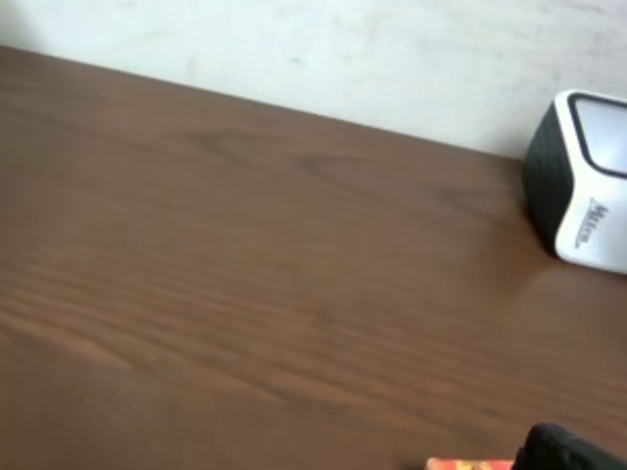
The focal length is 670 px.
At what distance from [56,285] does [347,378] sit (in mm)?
160

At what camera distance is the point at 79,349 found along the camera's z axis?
12.23 inches

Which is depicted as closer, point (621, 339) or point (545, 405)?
point (545, 405)

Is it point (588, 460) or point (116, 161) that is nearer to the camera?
point (588, 460)

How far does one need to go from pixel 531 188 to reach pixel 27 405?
426mm

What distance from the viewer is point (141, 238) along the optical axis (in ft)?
1.30

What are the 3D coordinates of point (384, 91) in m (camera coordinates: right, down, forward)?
(0.060, -0.126, 0.608)

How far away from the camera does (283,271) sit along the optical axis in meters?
0.41

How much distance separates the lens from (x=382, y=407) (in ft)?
1.13

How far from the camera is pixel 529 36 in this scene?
23.09 inches

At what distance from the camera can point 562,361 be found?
417 mm

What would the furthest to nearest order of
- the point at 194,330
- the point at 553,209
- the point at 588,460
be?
the point at 553,209, the point at 194,330, the point at 588,460

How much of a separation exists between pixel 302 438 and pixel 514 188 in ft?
1.17

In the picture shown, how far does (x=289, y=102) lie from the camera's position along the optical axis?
610 mm

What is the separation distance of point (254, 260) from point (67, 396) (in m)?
0.15

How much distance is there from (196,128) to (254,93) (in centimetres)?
9.4

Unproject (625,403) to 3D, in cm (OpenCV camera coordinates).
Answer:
(16.7, 9.2, 40.2)

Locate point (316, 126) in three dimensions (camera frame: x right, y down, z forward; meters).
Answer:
(0.001, -0.095, 0.594)

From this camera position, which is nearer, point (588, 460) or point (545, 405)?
point (588, 460)

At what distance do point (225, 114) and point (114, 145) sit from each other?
119 millimetres

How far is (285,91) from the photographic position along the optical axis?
0.60m

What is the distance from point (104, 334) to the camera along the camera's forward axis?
1.060 ft

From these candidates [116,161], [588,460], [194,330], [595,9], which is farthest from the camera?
[595,9]
